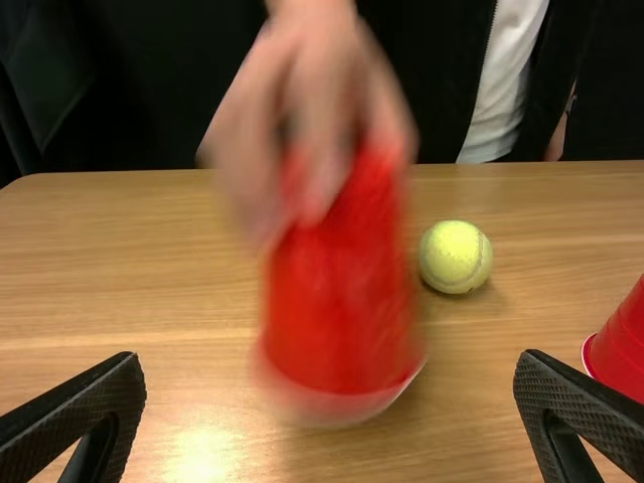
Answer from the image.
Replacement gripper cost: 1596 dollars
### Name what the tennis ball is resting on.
the wooden table

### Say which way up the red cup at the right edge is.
upside down

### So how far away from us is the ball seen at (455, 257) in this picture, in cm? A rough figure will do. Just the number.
31

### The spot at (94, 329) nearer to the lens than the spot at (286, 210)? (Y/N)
N

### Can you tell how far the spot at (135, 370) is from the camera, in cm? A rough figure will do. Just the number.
8

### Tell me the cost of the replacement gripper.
The replacement gripper costs 1596 dollars.

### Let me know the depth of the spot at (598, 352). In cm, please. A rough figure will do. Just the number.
28

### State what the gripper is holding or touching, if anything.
The gripper isn't holding or touching anything.

